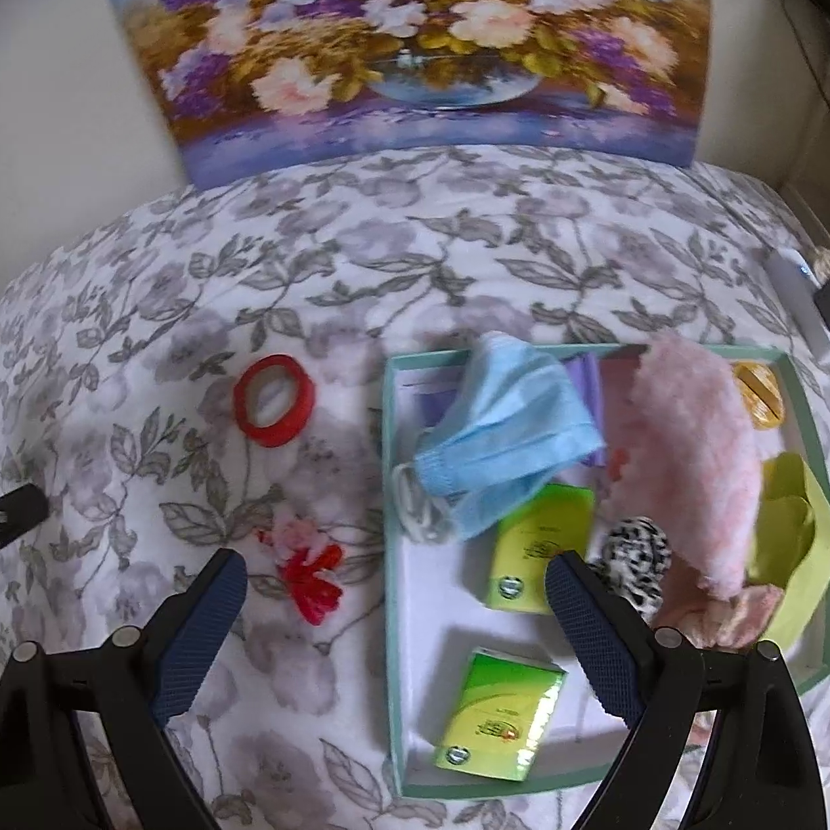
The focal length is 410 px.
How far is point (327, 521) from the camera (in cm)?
22.4
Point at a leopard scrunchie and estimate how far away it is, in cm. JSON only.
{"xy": [639, 558], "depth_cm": 12.8}
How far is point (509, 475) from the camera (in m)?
0.16
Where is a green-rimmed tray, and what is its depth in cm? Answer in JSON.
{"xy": [389, 515], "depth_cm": 19.1}
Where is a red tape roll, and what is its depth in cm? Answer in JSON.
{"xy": [274, 400], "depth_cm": 25.7}
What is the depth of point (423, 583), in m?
0.20
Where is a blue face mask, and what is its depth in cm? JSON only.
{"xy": [507, 430], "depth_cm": 16.8}
